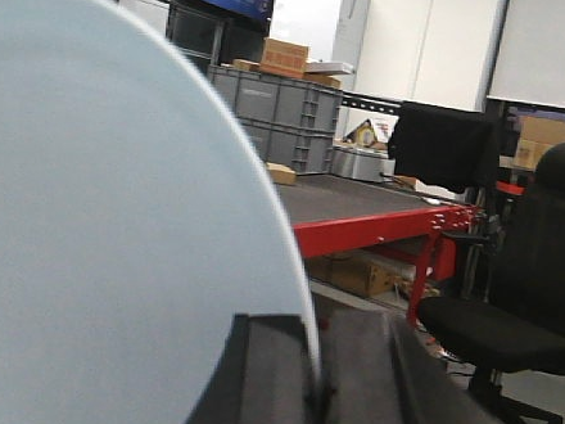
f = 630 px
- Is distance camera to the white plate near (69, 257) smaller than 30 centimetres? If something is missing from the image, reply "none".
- Yes.
